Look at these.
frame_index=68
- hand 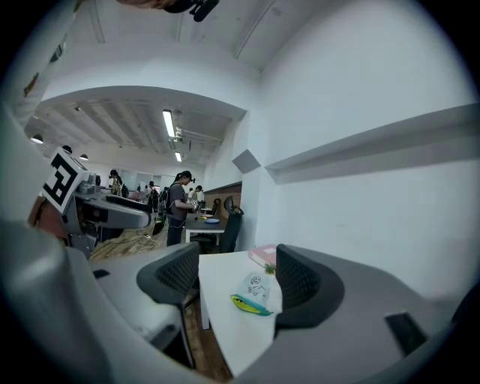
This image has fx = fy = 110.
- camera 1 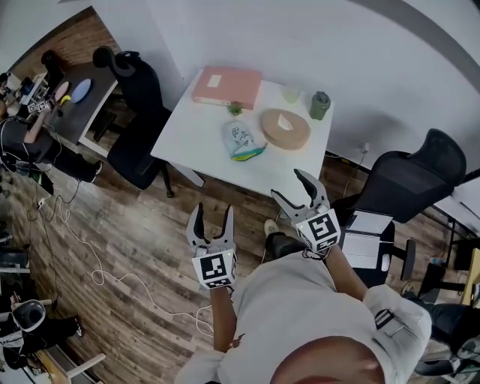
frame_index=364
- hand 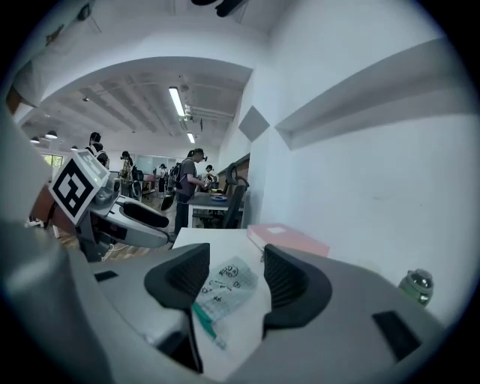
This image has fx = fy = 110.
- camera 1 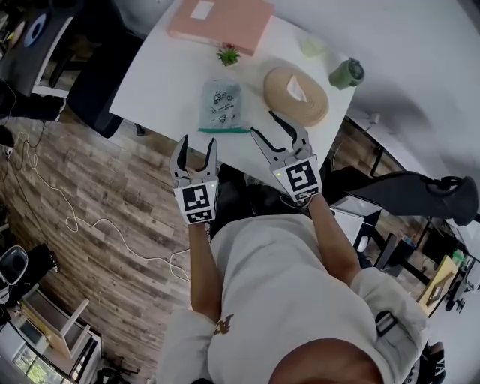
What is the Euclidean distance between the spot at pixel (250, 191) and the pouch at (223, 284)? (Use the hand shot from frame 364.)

Approximately 34.2 in

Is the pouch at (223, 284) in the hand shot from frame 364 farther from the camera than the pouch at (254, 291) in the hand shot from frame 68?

No

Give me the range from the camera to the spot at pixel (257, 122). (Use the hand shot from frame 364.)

Approximately 32.8 in

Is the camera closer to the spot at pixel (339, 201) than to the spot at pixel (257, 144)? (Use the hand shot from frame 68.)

Yes

